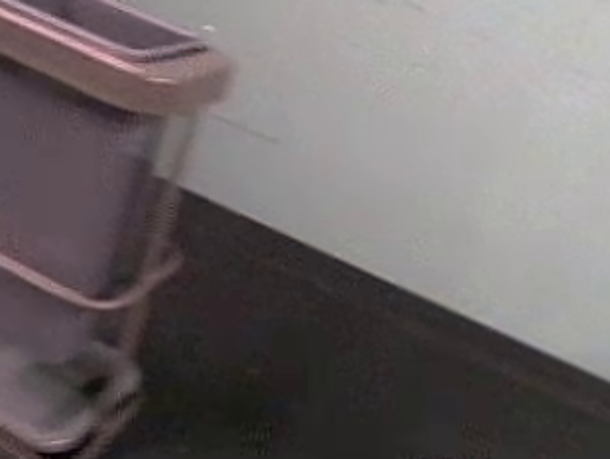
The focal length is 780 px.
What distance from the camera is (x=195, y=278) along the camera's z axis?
44.7cm

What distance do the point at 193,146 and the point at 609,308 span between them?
18.18 inches

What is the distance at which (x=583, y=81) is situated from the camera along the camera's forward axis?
74.5 cm

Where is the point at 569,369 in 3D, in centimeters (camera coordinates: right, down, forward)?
(16.2, 8.6, 50.6)

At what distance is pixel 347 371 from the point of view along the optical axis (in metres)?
0.42

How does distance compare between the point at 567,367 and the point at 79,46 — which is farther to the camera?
the point at 567,367

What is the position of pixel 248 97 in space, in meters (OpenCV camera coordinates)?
(-0.062, -0.142, 0.832)

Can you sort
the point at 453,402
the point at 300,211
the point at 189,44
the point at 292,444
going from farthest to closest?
the point at 300,211
the point at 453,402
the point at 292,444
the point at 189,44

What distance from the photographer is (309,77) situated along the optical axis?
31.77 inches

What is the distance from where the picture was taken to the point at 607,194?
0.78 m

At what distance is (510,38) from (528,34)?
0.02m

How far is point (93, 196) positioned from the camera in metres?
0.24

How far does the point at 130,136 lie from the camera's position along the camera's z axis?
0.24 metres

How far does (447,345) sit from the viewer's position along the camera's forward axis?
0.48 metres

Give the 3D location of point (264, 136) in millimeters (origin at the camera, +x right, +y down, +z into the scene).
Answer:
(-45, -101, 843)

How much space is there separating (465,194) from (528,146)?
0.251 ft

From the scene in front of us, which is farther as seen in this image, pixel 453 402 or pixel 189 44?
pixel 453 402

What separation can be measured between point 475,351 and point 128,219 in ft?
0.94

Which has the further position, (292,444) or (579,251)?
(579,251)

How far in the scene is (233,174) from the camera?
0.87 m

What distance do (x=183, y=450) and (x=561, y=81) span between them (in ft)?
1.83

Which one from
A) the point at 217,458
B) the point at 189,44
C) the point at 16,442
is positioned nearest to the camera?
the point at 189,44

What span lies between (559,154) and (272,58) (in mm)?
298
